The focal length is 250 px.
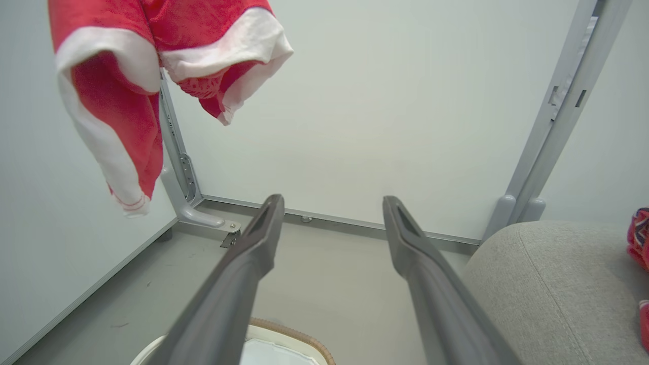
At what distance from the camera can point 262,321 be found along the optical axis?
1.406 ft

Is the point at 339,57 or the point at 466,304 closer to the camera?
the point at 466,304

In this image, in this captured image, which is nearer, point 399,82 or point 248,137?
point 399,82

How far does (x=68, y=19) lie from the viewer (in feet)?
0.376

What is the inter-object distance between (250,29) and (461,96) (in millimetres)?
524

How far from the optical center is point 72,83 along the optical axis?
4.77 inches

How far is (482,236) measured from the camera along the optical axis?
68.1cm

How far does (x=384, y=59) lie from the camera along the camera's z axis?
1.768 feet

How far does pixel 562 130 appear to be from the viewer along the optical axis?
0.513 m

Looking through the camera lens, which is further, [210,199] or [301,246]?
[210,199]

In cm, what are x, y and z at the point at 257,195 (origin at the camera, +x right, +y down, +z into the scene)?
(-22.2, 4.6, 82.5)

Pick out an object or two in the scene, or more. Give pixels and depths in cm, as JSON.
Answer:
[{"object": "basket", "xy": [296, 334], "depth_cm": 41.1}, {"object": "grey seat", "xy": [548, 283], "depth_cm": 28.3}, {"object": "red shorts", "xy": [122, 116], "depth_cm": 15.1}]

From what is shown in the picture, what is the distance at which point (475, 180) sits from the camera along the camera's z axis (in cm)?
61.3

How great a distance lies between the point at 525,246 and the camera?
34.2 cm

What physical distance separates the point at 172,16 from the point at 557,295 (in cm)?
44.0

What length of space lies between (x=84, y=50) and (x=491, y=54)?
615mm

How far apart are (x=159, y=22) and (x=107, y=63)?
0.040 metres

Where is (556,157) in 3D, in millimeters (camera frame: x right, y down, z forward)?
(521, -55, 538)
